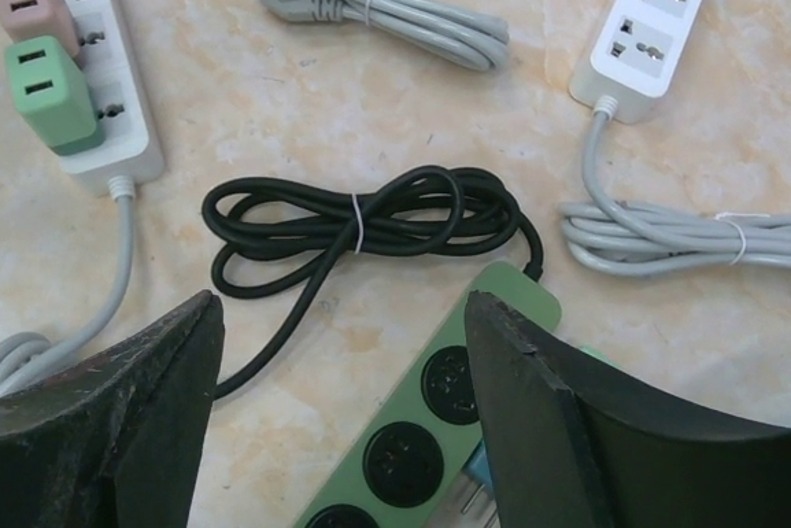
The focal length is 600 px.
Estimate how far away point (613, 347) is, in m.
0.323
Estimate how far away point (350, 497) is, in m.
0.264
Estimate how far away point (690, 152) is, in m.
0.366
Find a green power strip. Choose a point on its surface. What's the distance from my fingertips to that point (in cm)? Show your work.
Where the fingertips would meet: at (347, 307), depth ~ 14.9 cm
Green power strip: at (377, 501), depth ~ 26.3 cm
Forward = object depth - fingertip depth = 26.3 - 14.9 = 11.4 cm
Right of the fingertips ~ 1.0 cm
Down from the fingertips ~ 10.3 cm
Distance = sqrt(forward**2 + right**2 + down**2) = sqrt(11.4**2 + 1.0**2 + 10.3**2) = 15.4 cm
